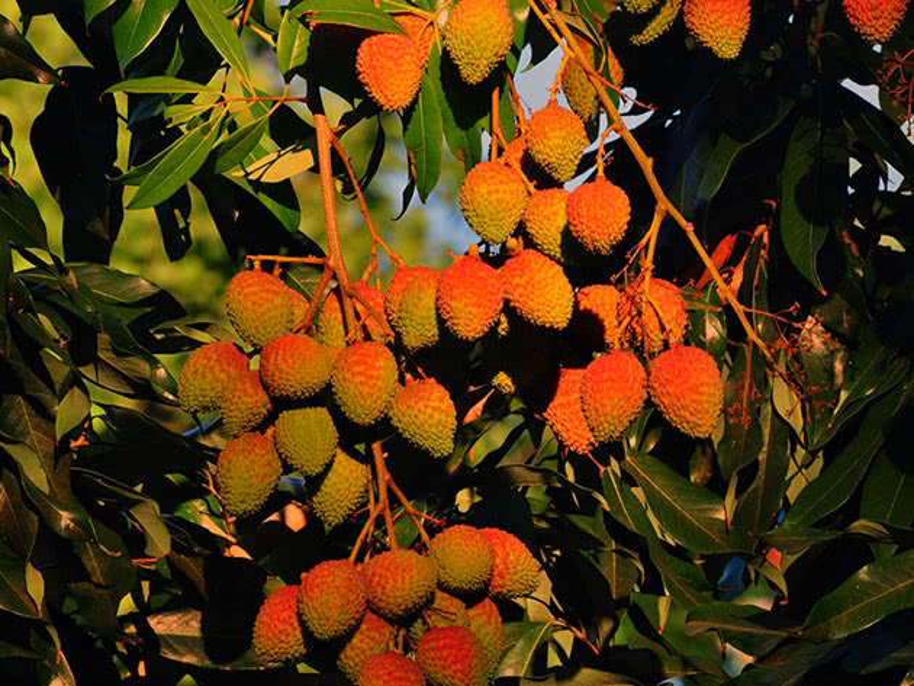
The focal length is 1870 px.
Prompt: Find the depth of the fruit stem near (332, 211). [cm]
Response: 72 cm.

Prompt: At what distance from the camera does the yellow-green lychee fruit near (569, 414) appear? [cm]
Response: 74 cm.

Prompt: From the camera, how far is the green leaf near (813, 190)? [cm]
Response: 79 cm.

